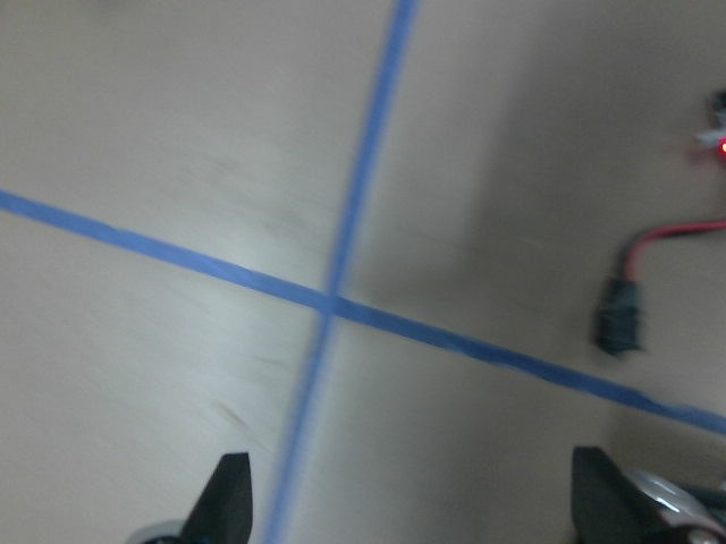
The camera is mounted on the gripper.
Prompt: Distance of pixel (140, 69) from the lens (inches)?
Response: approx. 10.7 inches

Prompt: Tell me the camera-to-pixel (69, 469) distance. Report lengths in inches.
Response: approx. 12.1 inches

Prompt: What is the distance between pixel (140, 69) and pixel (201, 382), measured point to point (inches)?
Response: approx. 6.7 inches

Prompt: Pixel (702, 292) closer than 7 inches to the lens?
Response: nope

